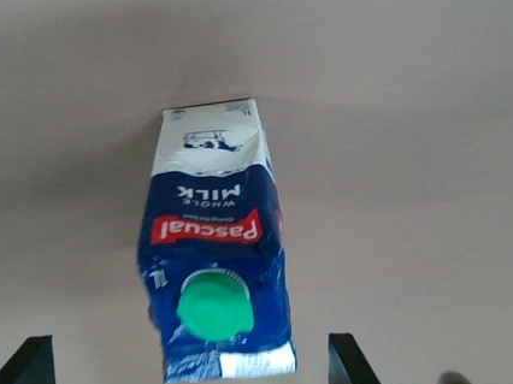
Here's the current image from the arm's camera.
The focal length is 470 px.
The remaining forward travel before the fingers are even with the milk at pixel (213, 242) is 6.8 centimetres.
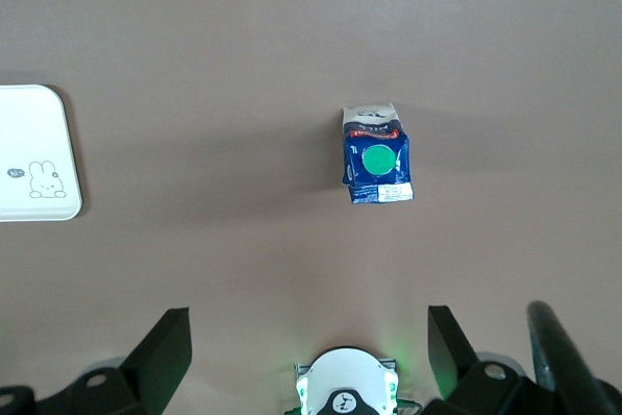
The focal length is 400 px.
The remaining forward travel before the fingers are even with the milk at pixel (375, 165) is 27.3 centimetres.
